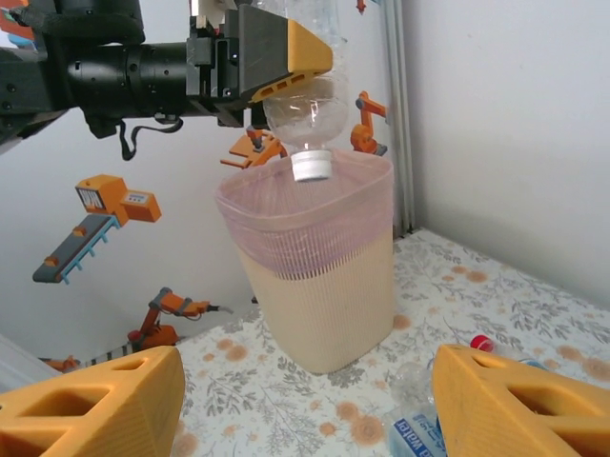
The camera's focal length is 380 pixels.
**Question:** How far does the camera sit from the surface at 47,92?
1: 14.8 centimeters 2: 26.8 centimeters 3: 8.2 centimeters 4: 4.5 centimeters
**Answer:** 2

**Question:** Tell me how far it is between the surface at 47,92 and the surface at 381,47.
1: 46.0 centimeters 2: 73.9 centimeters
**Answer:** 2

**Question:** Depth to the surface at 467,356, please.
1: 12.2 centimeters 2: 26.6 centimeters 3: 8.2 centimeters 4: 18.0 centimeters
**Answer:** 3

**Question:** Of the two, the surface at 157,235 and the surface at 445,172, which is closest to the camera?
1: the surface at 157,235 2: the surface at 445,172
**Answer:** 1

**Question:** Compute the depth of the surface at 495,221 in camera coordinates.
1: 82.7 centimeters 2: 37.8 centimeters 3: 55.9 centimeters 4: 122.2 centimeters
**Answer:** 1

